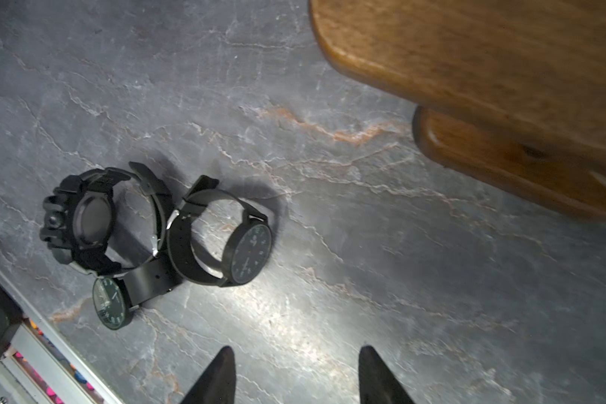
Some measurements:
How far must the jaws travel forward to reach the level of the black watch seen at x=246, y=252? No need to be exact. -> approx. 3 in
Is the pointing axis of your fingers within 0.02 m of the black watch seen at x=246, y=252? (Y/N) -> N
